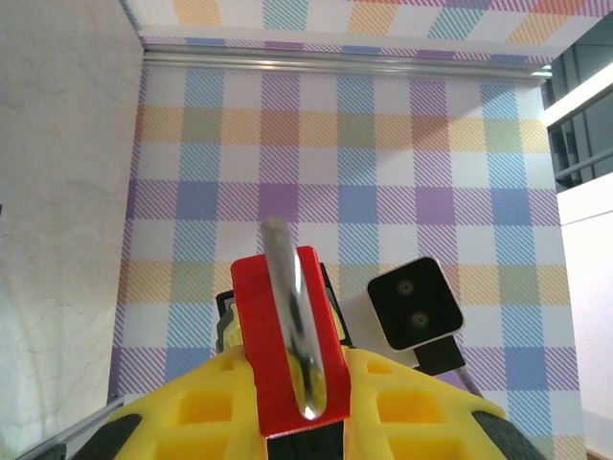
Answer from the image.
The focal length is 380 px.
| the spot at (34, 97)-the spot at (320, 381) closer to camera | spot at (320, 381) |
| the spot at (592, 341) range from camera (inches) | 78.5 |
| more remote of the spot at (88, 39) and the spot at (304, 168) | spot at (304, 168) |
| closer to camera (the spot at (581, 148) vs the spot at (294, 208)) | spot at (294, 208) |
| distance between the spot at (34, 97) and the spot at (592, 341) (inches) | 100.3 |
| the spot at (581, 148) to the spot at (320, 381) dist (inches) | 127.3 |
